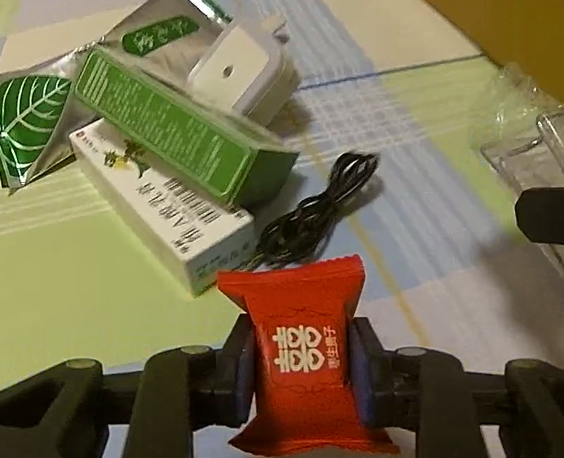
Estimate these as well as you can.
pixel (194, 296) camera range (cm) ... 24.0
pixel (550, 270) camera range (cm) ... 24.8
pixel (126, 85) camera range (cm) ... 24.8
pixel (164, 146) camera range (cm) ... 24.2
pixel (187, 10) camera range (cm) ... 34.6
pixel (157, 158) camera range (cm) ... 26.6
